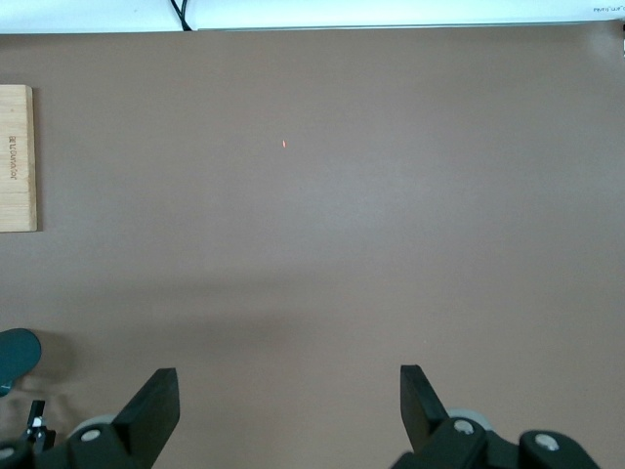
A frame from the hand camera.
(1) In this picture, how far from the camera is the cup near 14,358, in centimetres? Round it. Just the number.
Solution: 56
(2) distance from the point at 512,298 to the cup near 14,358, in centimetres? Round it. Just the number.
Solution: 80
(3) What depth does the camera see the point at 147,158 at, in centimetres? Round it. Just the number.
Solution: 63
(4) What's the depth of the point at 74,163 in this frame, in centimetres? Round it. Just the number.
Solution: 62
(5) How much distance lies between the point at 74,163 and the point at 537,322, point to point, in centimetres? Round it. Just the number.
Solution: 83
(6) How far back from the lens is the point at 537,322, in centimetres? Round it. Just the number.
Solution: 65
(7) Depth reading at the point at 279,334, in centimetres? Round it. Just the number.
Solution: 64
